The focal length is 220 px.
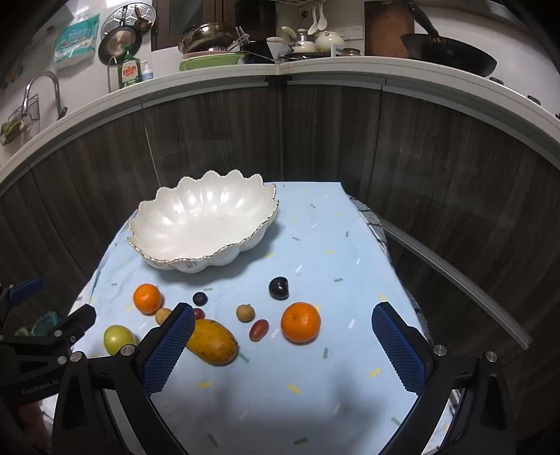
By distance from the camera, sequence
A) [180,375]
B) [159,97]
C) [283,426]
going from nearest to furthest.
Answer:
[283,426]
[180,375]
[159,97]

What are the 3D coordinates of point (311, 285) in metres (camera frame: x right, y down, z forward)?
(0.040, 0.063, 0.301)

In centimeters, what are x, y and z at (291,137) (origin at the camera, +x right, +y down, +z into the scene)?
(2.8, -34.8, 66.9)

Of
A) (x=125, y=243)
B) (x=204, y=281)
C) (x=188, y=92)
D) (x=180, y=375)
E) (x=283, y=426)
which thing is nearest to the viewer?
(x=283, y=426)

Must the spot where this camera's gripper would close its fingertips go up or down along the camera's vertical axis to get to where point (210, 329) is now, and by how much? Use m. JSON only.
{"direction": "down", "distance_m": 0.062}

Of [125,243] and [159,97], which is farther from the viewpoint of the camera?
[159,97]

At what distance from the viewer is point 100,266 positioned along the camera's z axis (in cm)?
31.9

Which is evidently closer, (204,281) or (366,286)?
(366,286)

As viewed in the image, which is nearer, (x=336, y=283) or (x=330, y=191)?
(x=336, y=283)

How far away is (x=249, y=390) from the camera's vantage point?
19.0 cm

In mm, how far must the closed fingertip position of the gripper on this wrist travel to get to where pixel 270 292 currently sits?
163

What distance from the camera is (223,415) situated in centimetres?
16.5

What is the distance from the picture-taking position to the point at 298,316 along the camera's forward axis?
22.7cm

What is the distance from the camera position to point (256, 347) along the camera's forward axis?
23.2 centimetres

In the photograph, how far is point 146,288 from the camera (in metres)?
0.258

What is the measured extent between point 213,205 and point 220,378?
1.166 feet

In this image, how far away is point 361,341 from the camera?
0.750ft

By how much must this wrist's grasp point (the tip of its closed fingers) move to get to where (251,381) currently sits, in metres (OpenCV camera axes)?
(-0.035, 0.116, 0.069)

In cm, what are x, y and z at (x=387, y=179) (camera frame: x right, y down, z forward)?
(23.9, -14.1, 44.1)

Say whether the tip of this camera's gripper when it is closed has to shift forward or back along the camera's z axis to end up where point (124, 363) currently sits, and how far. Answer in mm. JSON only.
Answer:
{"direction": "back", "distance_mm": 75}

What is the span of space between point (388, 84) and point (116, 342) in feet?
2.060

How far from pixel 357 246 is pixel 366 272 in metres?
0.059

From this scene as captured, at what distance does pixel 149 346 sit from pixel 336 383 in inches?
7.91

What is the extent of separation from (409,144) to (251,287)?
40.4cm

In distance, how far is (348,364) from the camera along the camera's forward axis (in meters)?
0.207

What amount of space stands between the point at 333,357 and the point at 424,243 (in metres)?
0.355

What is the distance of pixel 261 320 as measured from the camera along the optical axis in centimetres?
25.0
